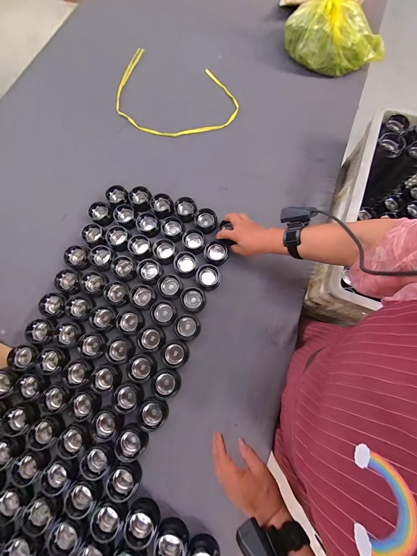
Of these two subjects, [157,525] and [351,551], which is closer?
[351,551]

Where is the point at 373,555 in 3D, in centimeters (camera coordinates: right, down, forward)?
(10.8, 18.0, 14.5)

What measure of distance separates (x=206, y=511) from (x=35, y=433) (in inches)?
16.62

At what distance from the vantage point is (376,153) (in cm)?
56.6

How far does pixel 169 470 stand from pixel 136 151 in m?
0.959

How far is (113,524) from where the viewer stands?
0.458m

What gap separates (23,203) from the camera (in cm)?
72.6

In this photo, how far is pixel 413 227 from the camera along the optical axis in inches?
11.10

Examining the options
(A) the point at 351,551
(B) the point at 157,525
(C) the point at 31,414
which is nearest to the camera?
(A) the point at 351,551

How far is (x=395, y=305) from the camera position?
24.2cm

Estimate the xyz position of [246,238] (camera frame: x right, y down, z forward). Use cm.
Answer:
(9.3, -9.6, 54.0)

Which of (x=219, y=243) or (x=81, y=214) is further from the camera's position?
(x=81, y=214)

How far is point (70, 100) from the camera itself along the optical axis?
2.197ft

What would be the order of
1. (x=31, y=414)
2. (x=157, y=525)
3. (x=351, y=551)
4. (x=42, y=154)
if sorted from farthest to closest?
(x=42, y=154) > (x=31, y=414) > (x=157, y=525) > (x=351, y=551)

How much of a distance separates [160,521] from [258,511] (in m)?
0.272

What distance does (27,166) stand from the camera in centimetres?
70.1

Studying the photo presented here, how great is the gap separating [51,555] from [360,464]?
2.126 feet

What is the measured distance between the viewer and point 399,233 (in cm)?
29.9

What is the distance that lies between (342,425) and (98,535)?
0.564 m

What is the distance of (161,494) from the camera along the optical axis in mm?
491

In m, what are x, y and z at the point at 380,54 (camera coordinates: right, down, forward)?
(0.566, -0.734, 0.731)

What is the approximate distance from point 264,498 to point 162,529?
0.945 ft

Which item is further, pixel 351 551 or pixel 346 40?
pixel 346 40
